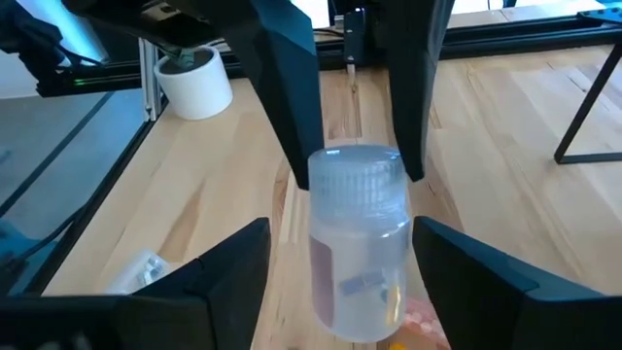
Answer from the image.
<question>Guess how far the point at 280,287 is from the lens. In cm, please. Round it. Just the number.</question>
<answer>27</answer>
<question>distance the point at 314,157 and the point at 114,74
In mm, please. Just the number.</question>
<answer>658</answer>
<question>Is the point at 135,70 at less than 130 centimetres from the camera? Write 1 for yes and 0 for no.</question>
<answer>1</answer>
